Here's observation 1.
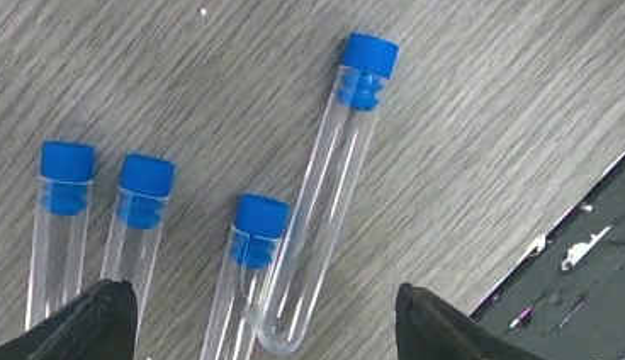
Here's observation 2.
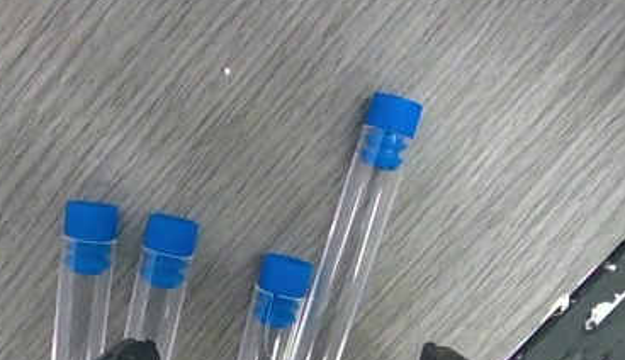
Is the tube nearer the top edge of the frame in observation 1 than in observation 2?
Yes
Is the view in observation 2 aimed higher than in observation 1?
Yes
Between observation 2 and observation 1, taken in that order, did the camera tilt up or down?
Down
